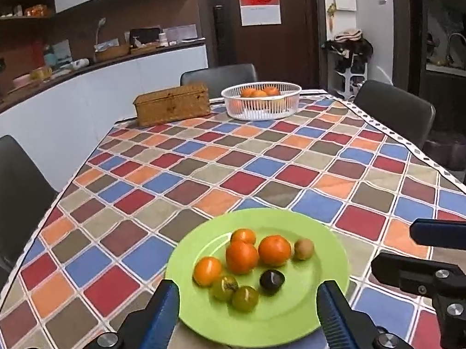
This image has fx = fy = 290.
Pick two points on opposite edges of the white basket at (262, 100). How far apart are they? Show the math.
True size ≈ 23.2 cm
Edge pixels: (224, 103), (299, 99)
Apparent size = √((299 − 224)² + (103 − 99)²) = 75 px
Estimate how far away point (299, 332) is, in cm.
25.6
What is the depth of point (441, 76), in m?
1.615
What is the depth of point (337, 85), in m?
2.098
